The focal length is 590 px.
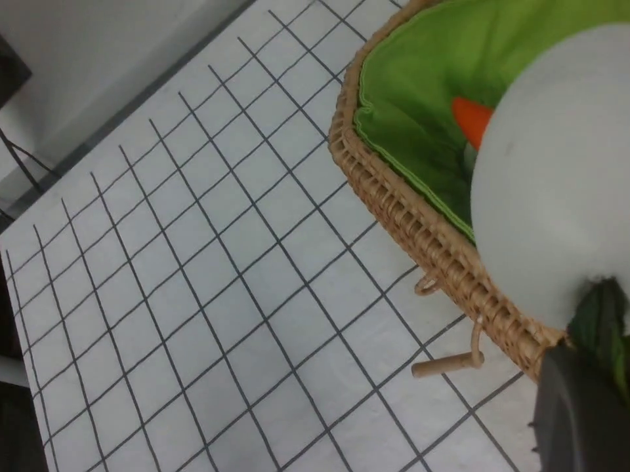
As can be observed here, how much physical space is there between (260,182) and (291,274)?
0.106 meters

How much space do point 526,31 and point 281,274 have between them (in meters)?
0.257

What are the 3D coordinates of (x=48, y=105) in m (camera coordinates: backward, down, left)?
(-0.769, -0.163, 0.331)

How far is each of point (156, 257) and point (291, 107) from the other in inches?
7.53

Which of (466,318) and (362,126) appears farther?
(466,318)

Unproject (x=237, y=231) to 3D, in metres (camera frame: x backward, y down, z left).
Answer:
(-0.534, -0.004, 0.068)

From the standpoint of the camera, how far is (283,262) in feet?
1.617

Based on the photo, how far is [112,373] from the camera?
53.0 cm

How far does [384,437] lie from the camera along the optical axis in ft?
1.226

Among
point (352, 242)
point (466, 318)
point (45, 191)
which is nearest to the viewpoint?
point (466, 318)

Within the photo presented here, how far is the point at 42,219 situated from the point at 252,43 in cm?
31.7

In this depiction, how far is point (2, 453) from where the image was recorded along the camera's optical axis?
53.42 inches

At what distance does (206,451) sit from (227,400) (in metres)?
0.039

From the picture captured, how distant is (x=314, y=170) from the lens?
52.6 cm

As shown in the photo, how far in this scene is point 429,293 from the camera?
404mm

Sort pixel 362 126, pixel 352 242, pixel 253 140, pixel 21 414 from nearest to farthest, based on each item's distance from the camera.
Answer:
pixel 362 126 < pixel 352 242 < pixel 253 140 < pixel 21 414

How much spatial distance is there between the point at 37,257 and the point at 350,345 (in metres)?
0.425

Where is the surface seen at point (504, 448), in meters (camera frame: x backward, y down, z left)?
(-0.332, 0.121, -0.108)

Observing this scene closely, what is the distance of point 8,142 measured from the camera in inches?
29.61

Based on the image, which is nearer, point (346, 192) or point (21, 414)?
point (346, 192)

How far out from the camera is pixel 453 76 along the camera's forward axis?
1.191 feet

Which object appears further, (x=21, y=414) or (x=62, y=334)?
(x=21, y=414)

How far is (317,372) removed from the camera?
0.425m
